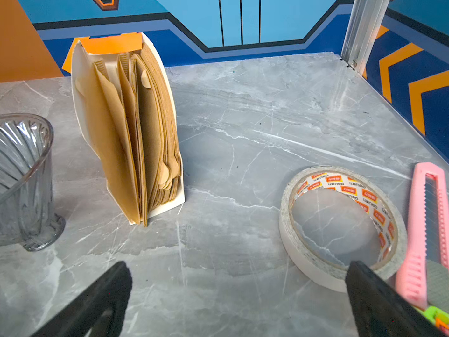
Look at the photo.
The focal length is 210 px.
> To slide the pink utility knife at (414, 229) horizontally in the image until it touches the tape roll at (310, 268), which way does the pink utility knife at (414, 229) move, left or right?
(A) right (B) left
(B)
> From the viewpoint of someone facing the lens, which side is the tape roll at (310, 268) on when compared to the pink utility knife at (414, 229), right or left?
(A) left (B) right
(B)
